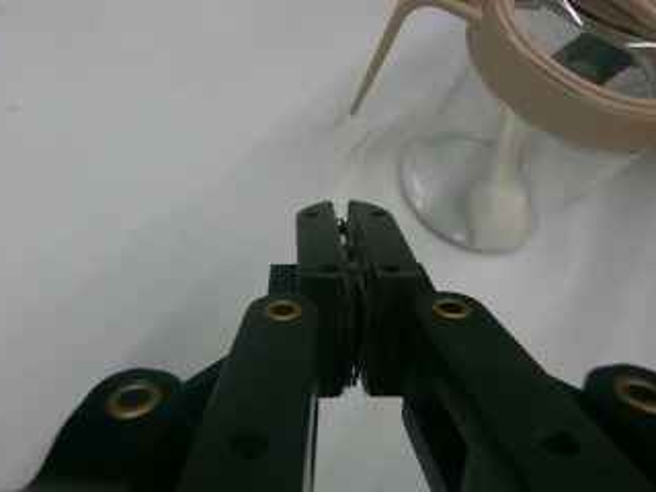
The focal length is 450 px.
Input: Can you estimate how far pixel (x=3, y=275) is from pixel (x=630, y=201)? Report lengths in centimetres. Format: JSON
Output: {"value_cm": 30.8}
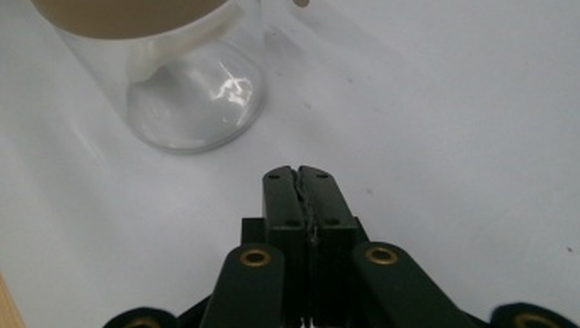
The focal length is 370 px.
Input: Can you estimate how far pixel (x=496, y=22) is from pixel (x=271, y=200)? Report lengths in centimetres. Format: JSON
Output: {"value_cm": 19.7}
